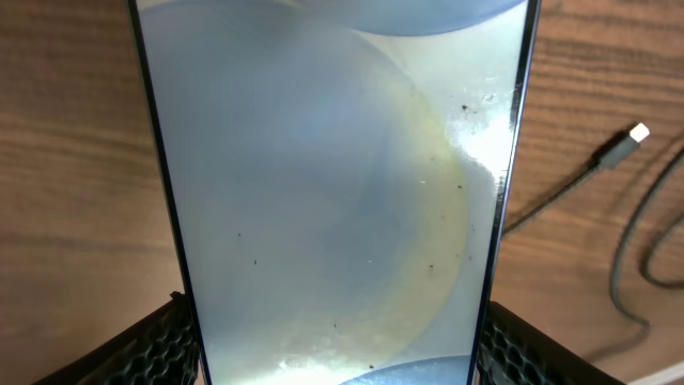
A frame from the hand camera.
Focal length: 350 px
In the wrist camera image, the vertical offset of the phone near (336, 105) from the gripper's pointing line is 2.2 inches up.
